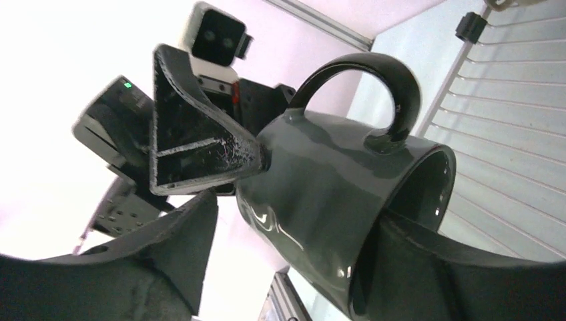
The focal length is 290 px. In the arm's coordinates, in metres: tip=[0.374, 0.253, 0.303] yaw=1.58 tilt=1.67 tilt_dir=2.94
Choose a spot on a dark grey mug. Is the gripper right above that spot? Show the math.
Dark grey mug: pixel (350, 170)
Where the gripper would land: (282, 193)
Gap right in the picture ≈ 0.042 m
Gap up in the picture ≈ -0.021 m, ignoring height (the point only appears above the landing spot because of the viewpoint)
Picture right, in the arm's axes = (cos(yaw), sin(yaw)) = (cos(1.58), sin(1.58)) = (-0.009, 1.000)
Picture up, in the arm's axes = (-sin(yaw), cos(yaw)) = (-1.000, -0.009)
Move = gap right × picture right + gap up × picture up = 0.042 × (-0.009, 1.000) + (-0.021) × (-1.000, -0.009) = (0.021, 0.042) m
Target = tip + move = (0.374, 0.253) + (0.021, 0.042) = (0.395, 0.295) m
Distance to move = √(0.021² + 0.042²) = 0.047 m
Lined up (within 0.02 m)? 0.047 ≥ 0.02, so no
